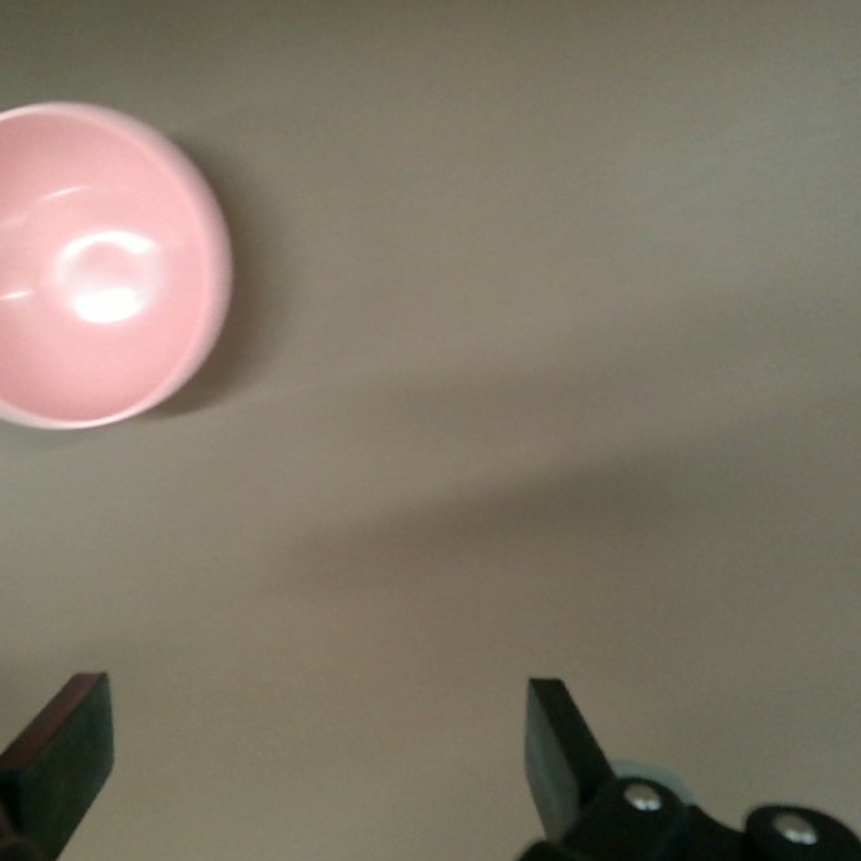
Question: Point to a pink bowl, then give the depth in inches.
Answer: (61, 263), 13.4 in

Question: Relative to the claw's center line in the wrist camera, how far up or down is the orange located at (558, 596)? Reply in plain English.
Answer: This image doesn't seem to have an orange in it.

